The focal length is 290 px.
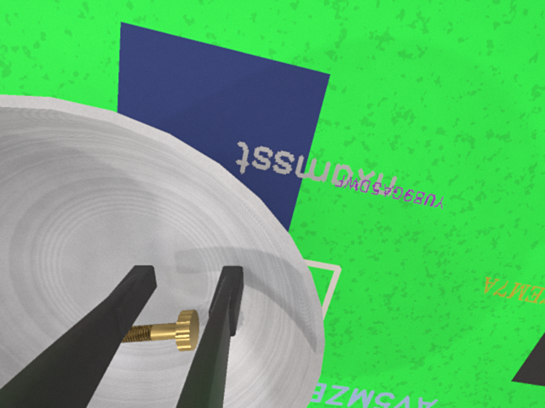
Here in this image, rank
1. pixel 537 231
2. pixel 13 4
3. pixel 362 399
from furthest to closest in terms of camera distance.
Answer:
pixel 362 399, pixel 537 231, pixel 13 4

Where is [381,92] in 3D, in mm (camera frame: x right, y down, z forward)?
(46, -48, 123)

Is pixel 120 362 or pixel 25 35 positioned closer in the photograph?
pixel 25 35

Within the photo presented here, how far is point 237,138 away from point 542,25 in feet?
0.434

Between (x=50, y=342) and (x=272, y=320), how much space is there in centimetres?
11.8

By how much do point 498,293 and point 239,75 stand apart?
0.588 feet

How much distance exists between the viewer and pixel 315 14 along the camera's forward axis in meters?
0.112

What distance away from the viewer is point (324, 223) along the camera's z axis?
0.143 meters

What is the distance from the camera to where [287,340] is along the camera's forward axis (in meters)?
0.125

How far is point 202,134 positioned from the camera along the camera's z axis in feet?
0.417

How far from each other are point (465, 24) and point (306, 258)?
0.122 metres

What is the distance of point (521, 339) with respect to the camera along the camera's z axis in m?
0.173

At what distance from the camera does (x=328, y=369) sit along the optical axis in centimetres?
17.7

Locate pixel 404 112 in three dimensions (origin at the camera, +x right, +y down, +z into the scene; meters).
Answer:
(0.058, -0.040, 0.126)

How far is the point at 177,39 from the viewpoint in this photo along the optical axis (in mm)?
114

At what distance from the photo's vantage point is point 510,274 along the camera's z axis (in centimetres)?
15.7

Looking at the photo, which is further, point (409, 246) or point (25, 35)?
point (409, 246)
